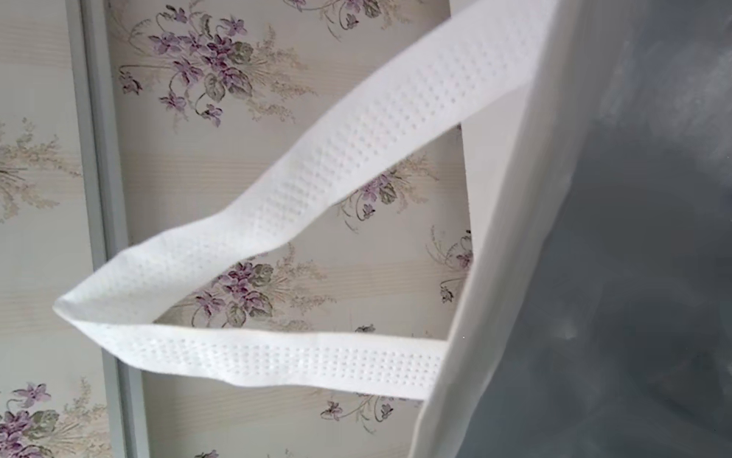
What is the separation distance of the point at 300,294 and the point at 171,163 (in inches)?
7.23

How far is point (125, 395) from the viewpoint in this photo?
48.5cm

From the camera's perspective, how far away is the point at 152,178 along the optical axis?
55.4cm

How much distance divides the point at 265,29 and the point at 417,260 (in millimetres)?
305

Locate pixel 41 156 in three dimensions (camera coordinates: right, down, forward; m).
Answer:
(-0.296, -0.058, 0.524)

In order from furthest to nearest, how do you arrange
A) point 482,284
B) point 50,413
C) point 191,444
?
point 191,444 → point 50,413 → point 482,284

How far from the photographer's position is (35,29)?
0.538m

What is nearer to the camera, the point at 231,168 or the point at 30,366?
the point at 30,366

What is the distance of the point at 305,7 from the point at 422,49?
0.573 metres

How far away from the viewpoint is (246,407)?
0.549 metres

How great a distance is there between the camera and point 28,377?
49.1 centimetres

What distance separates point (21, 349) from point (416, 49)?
1.709ft

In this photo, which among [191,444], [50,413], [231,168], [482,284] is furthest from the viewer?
[231,168]

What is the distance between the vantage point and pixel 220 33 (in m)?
0.599

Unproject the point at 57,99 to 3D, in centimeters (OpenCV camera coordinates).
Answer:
(-28.5, -10.9, 53.6)

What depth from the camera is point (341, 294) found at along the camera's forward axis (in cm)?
60.3

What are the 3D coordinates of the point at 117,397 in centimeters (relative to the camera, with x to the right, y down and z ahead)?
(-22.3, 14.7, 47.8)

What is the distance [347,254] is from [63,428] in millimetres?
321

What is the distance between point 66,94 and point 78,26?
0.202 ft

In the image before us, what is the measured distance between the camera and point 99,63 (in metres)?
0.516

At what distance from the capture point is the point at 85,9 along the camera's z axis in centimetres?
52.4
